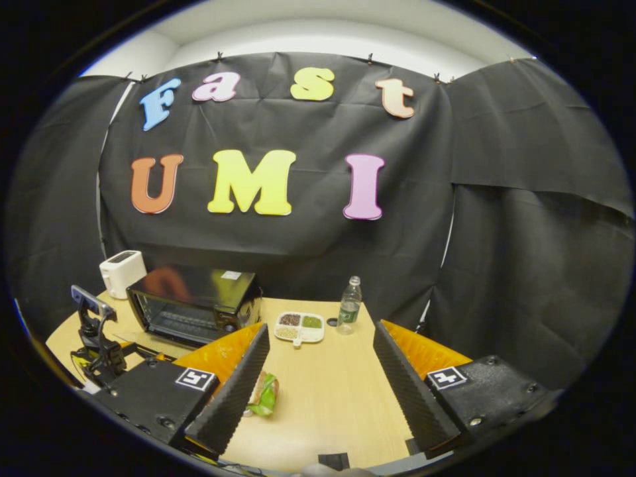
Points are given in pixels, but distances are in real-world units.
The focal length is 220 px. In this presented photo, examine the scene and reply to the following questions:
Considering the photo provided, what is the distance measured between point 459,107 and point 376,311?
127.7 cm

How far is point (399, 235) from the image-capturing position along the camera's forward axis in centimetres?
89.2

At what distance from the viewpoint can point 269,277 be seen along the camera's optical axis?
891mm

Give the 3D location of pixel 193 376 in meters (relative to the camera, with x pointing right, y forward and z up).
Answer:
(-0.053, 0.060, -0.066)

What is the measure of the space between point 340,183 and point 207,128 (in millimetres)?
660

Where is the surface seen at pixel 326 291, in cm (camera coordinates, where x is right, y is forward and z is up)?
(3.7, 92.1, -26.8)

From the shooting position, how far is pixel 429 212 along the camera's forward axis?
0.874 metres

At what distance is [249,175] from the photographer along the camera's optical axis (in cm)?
80.7

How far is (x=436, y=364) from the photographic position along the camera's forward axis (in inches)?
3.01

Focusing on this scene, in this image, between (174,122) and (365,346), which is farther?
(174,122)

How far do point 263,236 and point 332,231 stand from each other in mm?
287

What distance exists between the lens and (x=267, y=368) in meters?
0.450

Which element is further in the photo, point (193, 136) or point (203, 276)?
point (193, 136)

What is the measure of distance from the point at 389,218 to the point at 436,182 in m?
0.321

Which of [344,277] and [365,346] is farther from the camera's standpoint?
[344,277]

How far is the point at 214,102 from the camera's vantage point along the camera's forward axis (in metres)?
0.699

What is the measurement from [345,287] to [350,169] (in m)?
0.576

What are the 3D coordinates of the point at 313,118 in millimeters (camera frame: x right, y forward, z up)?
(-21, 780, 586)

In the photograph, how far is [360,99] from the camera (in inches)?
30.24

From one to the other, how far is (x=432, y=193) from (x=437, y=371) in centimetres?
97.2

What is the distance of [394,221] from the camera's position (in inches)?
34.62
